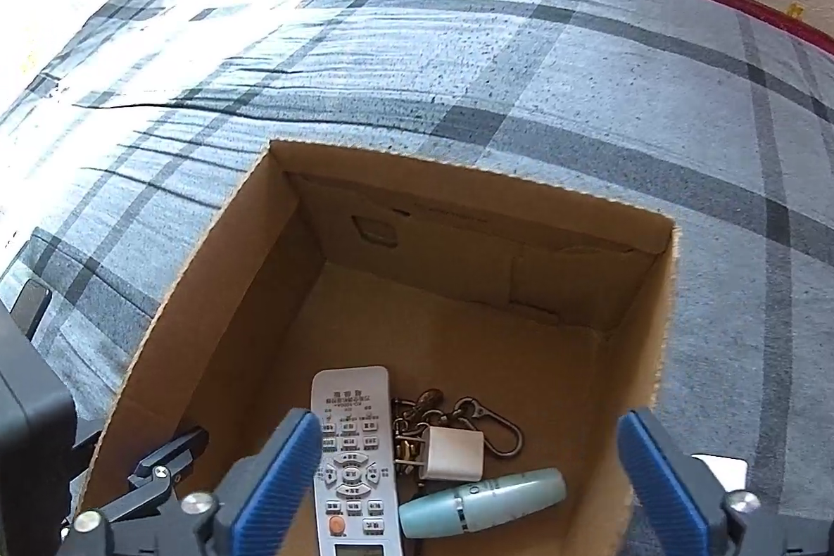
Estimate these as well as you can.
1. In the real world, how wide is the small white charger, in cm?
3.2 centimeters
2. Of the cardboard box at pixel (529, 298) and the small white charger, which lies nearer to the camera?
The small white charger
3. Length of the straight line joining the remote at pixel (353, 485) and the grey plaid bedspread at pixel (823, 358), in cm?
34.8 centimeters
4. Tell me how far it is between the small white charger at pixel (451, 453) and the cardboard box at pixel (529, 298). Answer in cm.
10.4 centimeters
